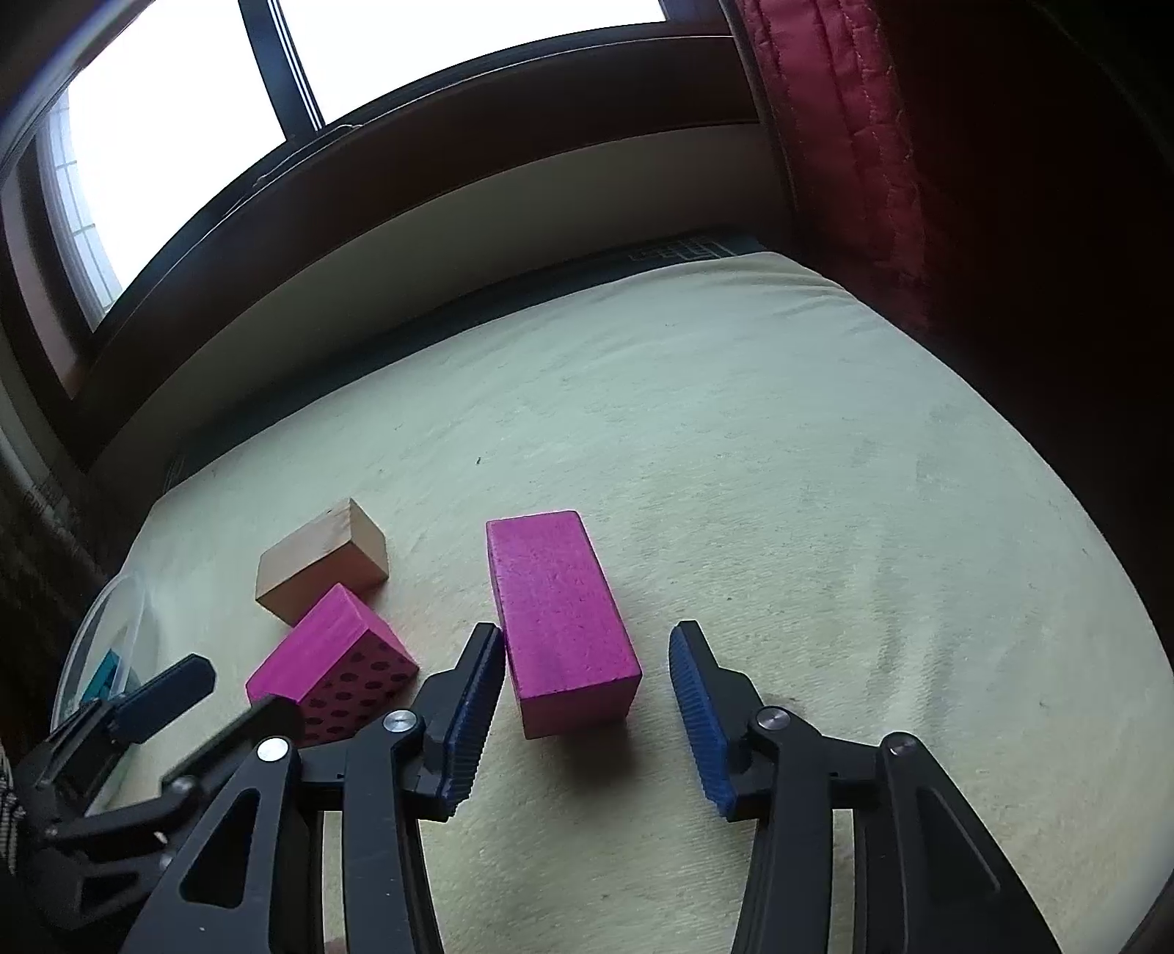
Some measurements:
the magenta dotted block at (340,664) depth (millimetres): 127
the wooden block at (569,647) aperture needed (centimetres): 2.9
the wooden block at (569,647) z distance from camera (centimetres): 10.7
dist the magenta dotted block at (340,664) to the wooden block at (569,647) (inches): 3.2
